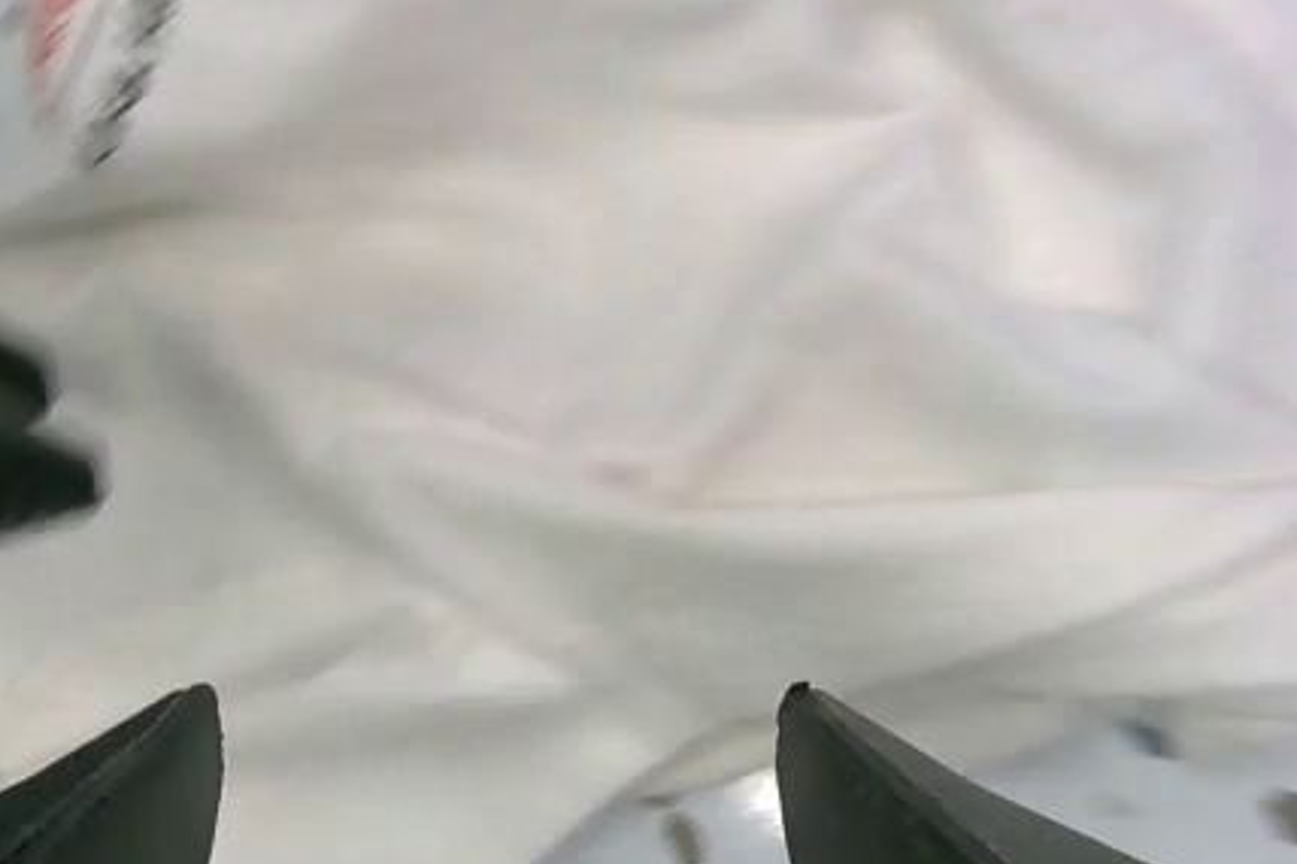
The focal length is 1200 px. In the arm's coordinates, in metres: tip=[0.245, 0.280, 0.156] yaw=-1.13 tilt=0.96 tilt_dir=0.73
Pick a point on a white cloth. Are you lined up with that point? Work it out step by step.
White cloth: pixel (640, 283)
Going straight down, the gripper lands at: (728, 665)
Error right in the image ≈ -0.020 m
Error up in the image ≈ 0.091 m
Image right, in the arm's axes = (cos(yaw), sin(yaw)) = (cos(-1.13), sin(-1.13)) = (0.427, -0.904)
Image up, in the arm's axes = (-sin(yaw), cos(yaw)) = (0.904, 0.427)
Move = error right * image right + error up * image up = -0.020 * (0.427, -0.904) + 0.091 * (0.904, 0.427) = (0.074, 0.057) m
Goal = tip + move = (0.245, 0.280) + (0.074, 0.057) = (0.319, 0.337) m
Length of the move = sqrt(0.074^2 + 0.057^2) = 0.093 m
Lined up (within 0.02 m)? 0.093 >= 0.02, so no
